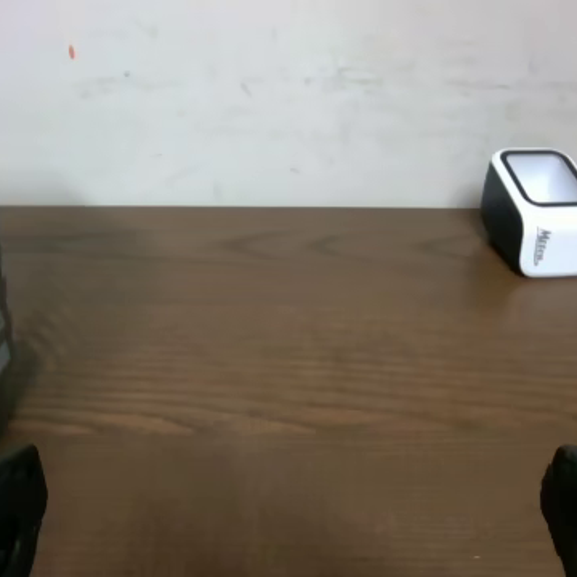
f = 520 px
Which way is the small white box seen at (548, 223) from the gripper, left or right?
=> Right.
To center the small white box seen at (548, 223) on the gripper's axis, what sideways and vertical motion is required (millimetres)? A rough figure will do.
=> Right: 224 millimetres, then down: 77 millimetres.
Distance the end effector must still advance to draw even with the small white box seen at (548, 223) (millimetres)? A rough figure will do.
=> 365 millimetres.
